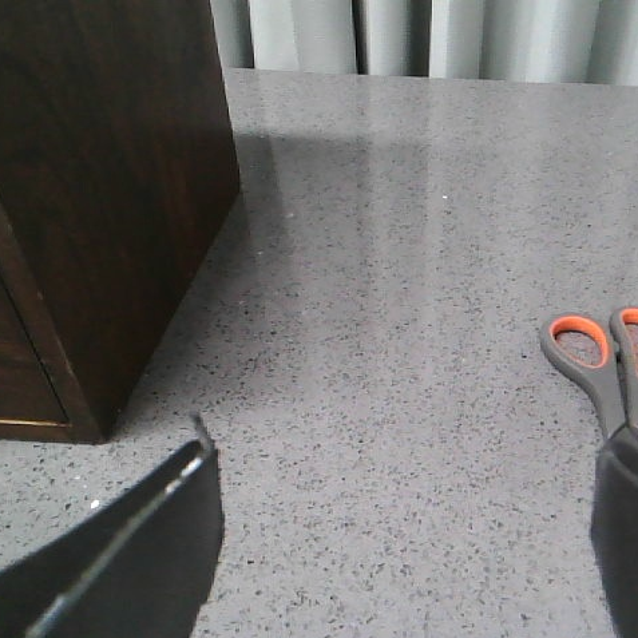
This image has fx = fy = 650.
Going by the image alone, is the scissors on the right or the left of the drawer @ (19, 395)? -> Right
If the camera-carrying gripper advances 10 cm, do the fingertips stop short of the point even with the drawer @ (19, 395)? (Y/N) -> Y
